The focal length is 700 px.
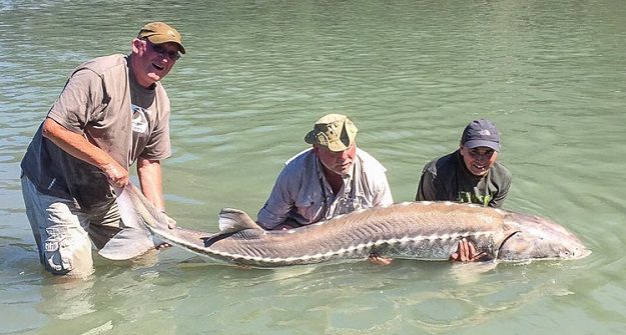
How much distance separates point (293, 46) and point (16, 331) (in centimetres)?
1331

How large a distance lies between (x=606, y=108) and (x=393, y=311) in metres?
6.70

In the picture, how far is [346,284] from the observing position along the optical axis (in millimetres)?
5094

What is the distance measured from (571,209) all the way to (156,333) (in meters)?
3.95

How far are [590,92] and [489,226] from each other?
6861 millimetres

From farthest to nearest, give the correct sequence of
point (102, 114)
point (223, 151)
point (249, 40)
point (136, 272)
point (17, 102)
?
point (249, 40) → point (17, 102) → point (223, 151) → point (136, 272) → point (102, 114)

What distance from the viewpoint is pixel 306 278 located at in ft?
16.9

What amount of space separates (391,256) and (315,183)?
0.79 meters

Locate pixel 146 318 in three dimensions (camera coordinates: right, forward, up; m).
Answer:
(-1.11, 4.68, -1.01)

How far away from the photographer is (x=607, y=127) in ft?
29.7

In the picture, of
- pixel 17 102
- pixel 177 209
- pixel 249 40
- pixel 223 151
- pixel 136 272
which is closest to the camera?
pixel 136 272

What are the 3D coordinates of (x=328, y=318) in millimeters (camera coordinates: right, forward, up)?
(99, 4633, -998)

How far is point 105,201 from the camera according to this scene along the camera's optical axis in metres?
5.03

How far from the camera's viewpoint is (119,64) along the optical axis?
4.55 metres

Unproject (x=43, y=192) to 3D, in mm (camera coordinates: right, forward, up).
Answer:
(-1816, 4734, -169)

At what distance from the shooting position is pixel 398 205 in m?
5.17

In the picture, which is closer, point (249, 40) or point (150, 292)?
point (150, 292)

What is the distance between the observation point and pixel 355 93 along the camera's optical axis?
38.6 feet

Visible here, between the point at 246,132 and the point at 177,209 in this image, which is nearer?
the point at 177,209

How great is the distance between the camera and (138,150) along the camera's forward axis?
507 centimetres

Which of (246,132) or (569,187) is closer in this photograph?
(569,187)

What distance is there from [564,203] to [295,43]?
11.9 metres

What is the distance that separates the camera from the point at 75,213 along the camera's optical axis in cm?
488
